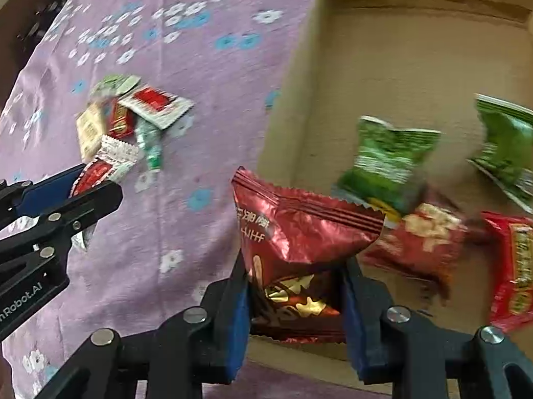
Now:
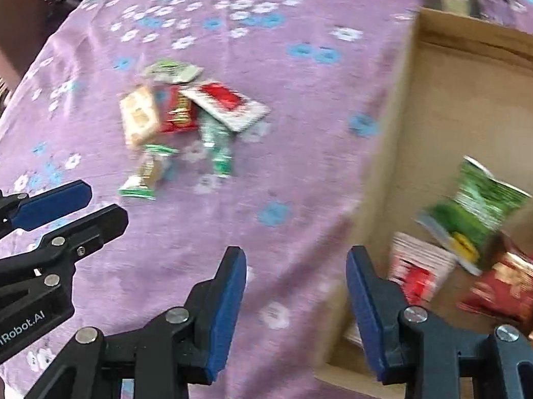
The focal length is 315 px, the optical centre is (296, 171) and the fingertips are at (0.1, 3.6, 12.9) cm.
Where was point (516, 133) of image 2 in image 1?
[446, 81]
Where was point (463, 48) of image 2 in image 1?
[384, 5]
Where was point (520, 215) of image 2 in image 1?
[452, 164]
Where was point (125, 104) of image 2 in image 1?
[79, 122]
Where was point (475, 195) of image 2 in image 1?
[376, 153]
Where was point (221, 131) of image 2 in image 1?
[151, 131]
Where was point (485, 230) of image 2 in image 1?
[394, 185]
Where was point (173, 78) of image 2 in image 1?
[115, 91]
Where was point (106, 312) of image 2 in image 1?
[76, 309]
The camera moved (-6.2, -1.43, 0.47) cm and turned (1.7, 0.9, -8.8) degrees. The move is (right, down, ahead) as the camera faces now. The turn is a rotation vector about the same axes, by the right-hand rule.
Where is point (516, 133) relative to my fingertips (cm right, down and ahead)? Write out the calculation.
In image 1: (446, 81)
Lens distortion: too large to triangulate
Depth ≈ 21.1 cm
Right of the camera ≈ 18.0 cm
Down from the camera ≈ -3.2 cm
Offset = (right, down, depth) − fingertips = (18.0, -3.2, 21.1) − (0.1, 3.6, 12.9) = (17.9, -6.8, 8.2) cm
Between the fingers? no
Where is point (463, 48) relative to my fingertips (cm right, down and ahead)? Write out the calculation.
In image 1: (384, 5)
Lens distortion: too large to triangulate
Depth ≈ 25.8 cm
Right of the camera ≈ 16.2 cm
Down from the camera ≈ -12.0 cm
Offset = (right, down, depth) − fingertips = (16.2, -12.0, 25.8) − (0.1, 3.6, 12.9) = (16.1, -15.6, 12.9) cm
Between the fingers? no
